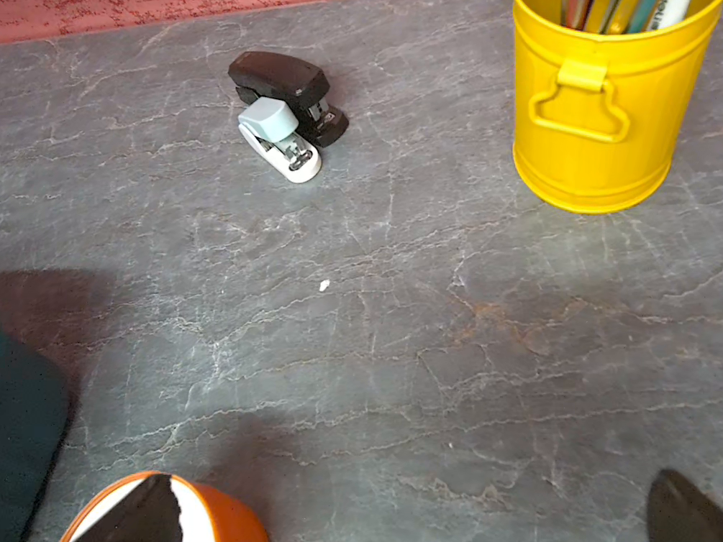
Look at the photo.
Suppose one were moved onto the camera's line of sight to the other, both keeping their distances. Which of the stapler at pixel (267, 75) or the pen cup at pixel (603, 90) would be blocked?
(A) the pen cup (B) the stapler

(B) the stapler

If you cut out the stapler at pixel (267, 75) and the pen cup at pixel (603, 90) and pasted them in a row reversing their left-to-right order, which would be leftmost, the pen cup at pixel (603, 90) or the stapler at pixel (267, 75)?
(A) the stapler (B) the pen cup

(B) the pen cup

Which side edge of the image, left or right, would the pen cup at pixel (603, 90) reach first if pushed sideways along the shortest route out?
(A) left (B) right

(B) right

If the arm drove the camera straight at either of the stapler at pixel (267, 75) or the pen cup at pixel (603, 90) at the same speed, which would leave less time to stop before impact?
(A) the pen cup (B) the stapler

(A) the pen cup

